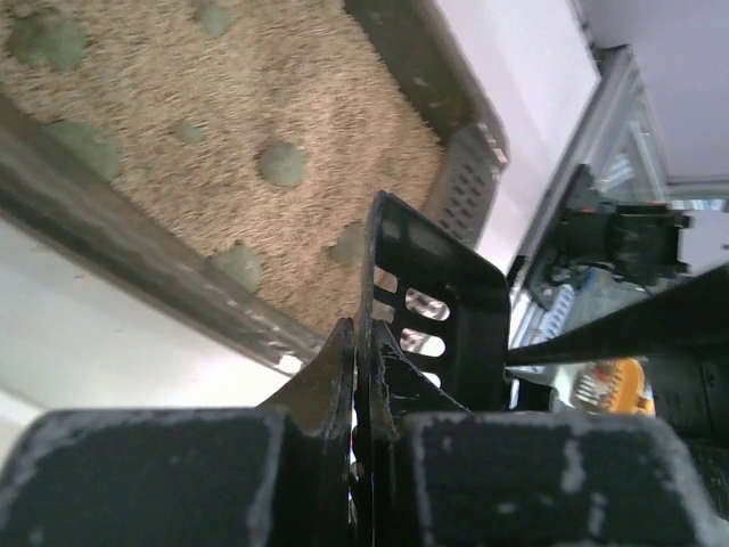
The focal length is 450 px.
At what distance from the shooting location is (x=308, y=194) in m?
0.323

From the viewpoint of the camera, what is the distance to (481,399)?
190mm

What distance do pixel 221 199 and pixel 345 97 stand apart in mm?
128

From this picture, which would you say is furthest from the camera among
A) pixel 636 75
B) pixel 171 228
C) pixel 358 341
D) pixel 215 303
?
pixel 636 75

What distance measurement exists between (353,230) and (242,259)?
0.306ft

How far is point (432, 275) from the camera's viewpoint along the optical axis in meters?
0.181

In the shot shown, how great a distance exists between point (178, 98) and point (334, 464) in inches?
10.41

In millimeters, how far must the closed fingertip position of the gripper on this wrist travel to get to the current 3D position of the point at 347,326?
14

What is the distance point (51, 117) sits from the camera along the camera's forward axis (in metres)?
0.218

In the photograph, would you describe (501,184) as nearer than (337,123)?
No

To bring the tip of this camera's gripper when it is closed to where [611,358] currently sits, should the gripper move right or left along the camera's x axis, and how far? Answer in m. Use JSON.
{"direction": "right", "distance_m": 0.093}

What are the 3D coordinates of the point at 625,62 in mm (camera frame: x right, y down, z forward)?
(380, -312, 646)

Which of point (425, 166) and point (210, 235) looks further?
point (425, 166)

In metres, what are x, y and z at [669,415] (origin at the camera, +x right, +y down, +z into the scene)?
(0.114, 0.053, 0.166)

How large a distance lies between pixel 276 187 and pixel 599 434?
0.291 metres

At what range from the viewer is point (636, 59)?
654mm

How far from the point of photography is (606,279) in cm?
67.2

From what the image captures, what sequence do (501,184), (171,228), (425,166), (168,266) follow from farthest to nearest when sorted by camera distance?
(501,184), (425,166), (171,228), (168,266)

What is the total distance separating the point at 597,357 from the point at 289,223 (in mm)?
212

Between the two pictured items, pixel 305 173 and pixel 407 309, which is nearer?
pixel 407 309

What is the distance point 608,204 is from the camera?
21.00 inches

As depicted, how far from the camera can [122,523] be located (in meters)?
0.029

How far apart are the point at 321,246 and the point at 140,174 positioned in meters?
0.128

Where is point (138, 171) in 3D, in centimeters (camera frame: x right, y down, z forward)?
(-12.8, -5.8, 24.6)

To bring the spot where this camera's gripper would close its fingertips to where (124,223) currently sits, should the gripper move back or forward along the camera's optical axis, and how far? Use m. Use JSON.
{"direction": "forward", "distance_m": 0.030}

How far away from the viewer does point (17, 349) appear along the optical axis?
0.780 ft

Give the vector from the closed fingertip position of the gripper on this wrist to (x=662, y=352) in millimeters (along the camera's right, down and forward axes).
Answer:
(103, 8, 0)
